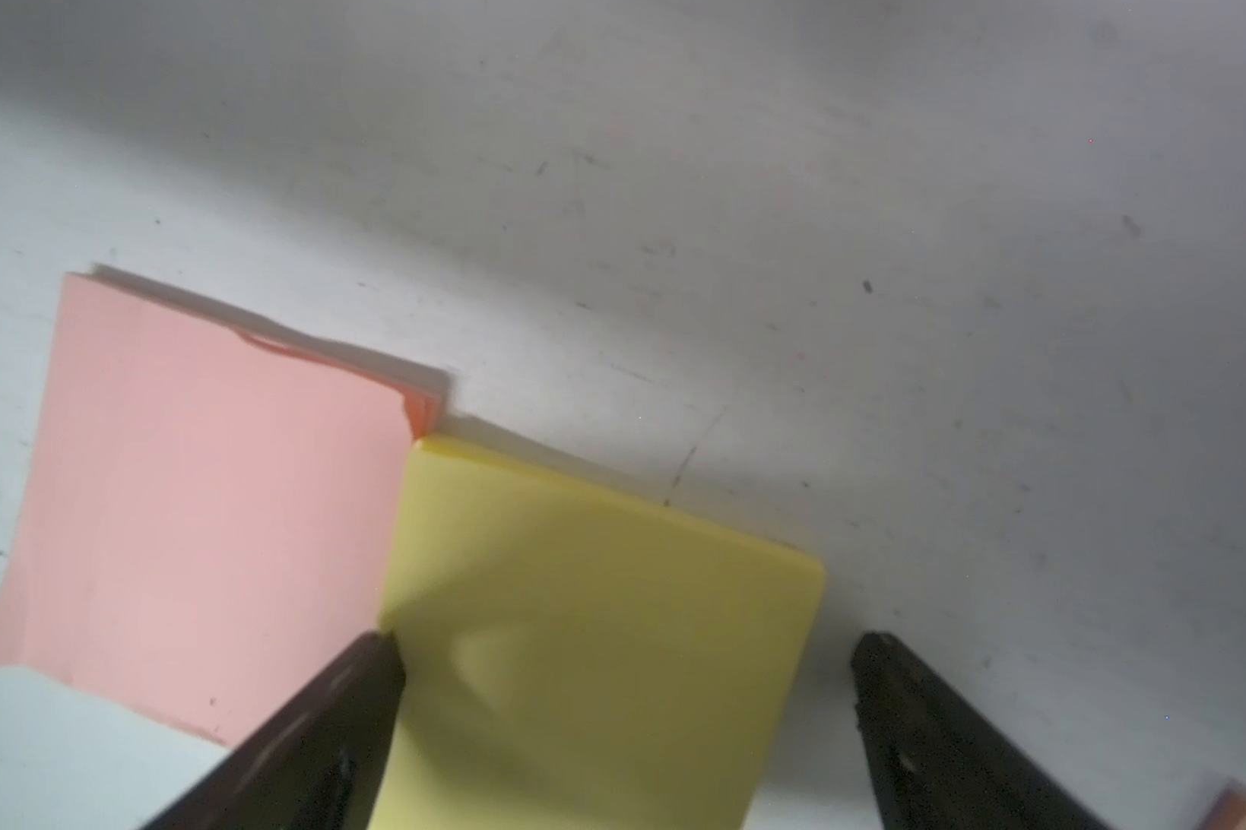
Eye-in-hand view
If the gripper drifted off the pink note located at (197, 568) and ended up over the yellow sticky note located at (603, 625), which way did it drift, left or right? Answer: right
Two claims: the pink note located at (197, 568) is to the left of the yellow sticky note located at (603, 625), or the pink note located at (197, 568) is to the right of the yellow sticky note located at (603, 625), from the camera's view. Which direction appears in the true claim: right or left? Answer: left
